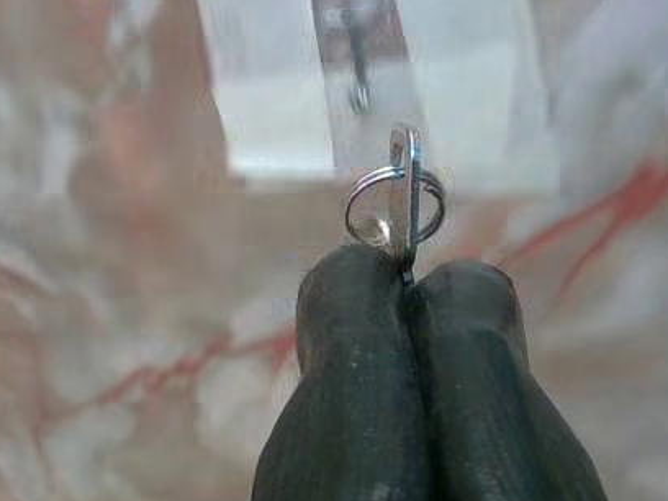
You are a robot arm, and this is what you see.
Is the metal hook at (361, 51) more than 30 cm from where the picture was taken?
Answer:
nope
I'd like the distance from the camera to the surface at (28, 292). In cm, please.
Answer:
25.8 cm
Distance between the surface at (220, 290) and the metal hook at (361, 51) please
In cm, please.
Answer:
10.0 cm
